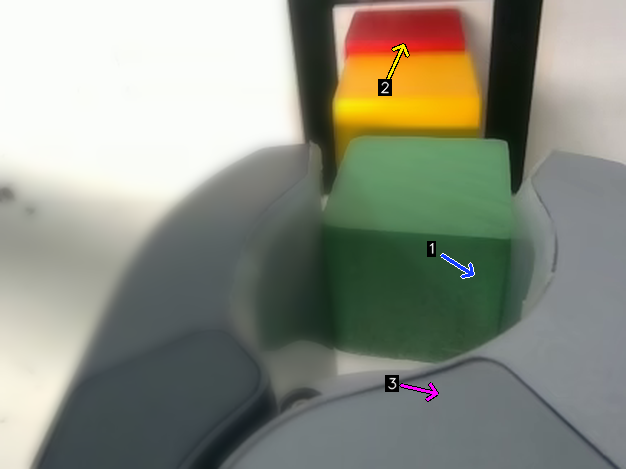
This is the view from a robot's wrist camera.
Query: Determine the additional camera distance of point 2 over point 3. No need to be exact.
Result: 12 cm
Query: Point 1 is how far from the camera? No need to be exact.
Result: 11 cm
